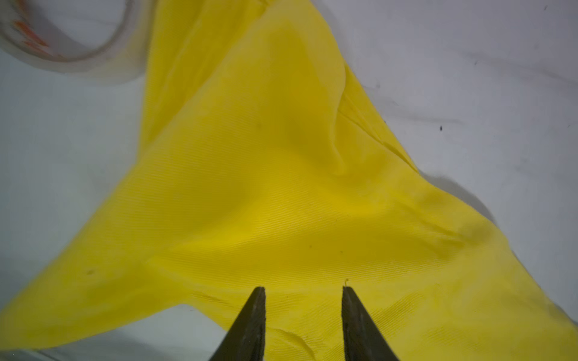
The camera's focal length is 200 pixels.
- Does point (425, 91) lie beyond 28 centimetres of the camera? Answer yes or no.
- No.
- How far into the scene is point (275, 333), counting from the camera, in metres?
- Maybe 0.180 metres.
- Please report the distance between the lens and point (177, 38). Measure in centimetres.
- The camera is 12.7 centimetres from point (177, 38).
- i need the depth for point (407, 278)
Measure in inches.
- It's about 6.6 inches away.
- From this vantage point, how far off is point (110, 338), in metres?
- Maybe 0.174 metres.
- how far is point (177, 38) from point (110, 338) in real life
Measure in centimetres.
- Best guess: 23.2 centimetres.
